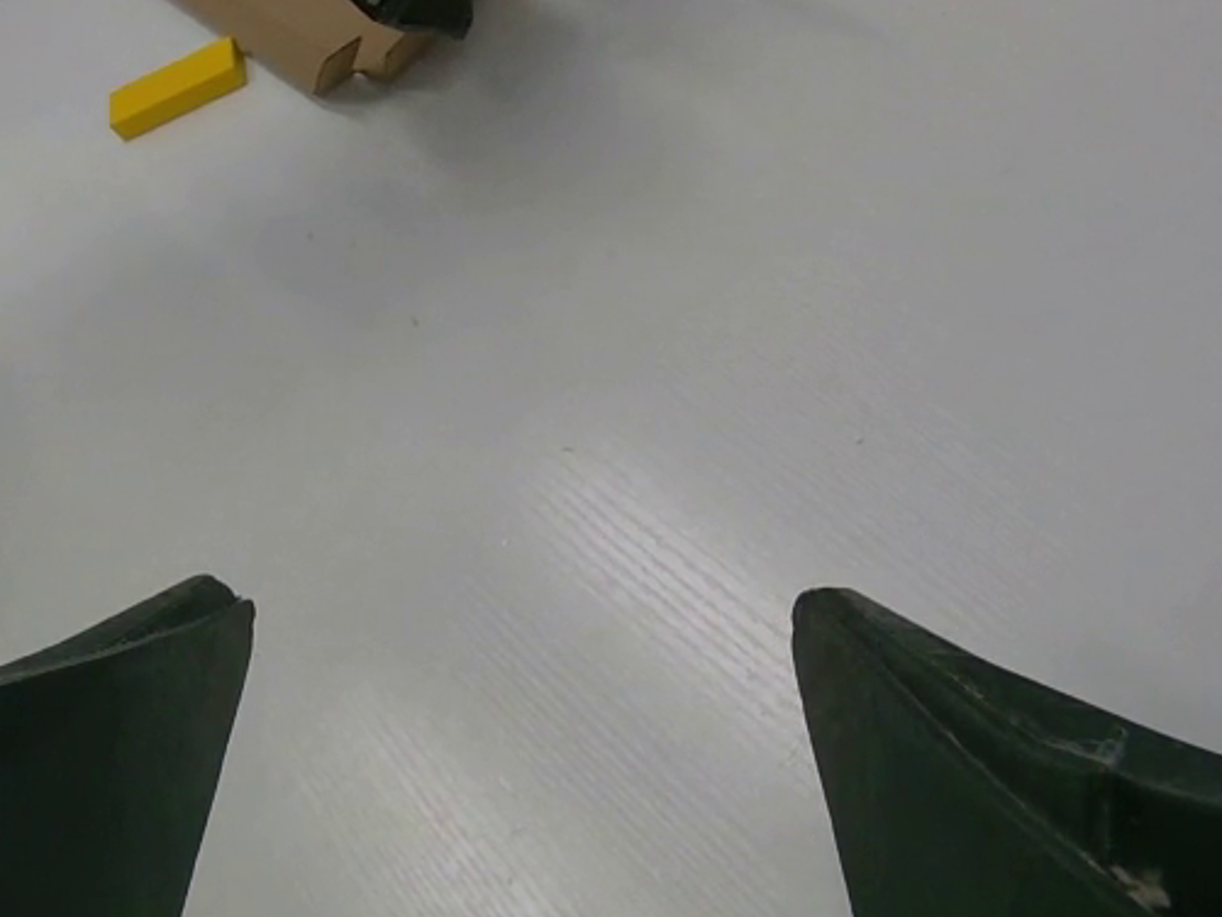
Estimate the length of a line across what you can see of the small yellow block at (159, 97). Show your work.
Real span: about 9.0 cm
Endpoints: (110, 121), (242, 57)
Span in the image = sqrt((242 - 110)^2 + (121 - 57)^2) = 147 px
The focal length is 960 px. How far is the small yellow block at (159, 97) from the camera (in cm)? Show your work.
Depth = focal length * real span / span in the image = 960 * 9.0 / 147 = 58.8 cm
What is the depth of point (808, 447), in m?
0.370
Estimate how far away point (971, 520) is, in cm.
34.0
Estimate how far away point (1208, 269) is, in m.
0.347
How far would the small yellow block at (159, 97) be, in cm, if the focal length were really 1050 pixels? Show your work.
Depth = focal length * real span / span in the image = 1050 * 9.0 / 147 = 64.3 cm
